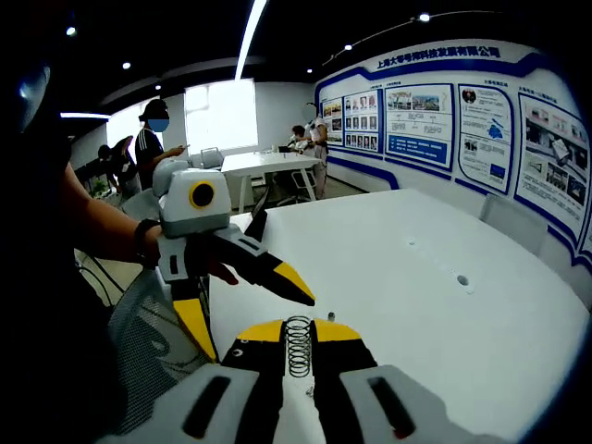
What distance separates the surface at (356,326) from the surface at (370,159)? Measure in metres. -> 3.248
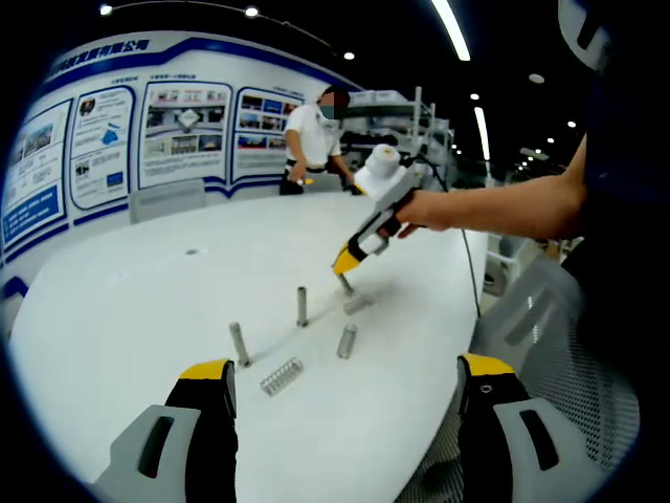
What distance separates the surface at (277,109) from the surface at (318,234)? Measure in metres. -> 2.388
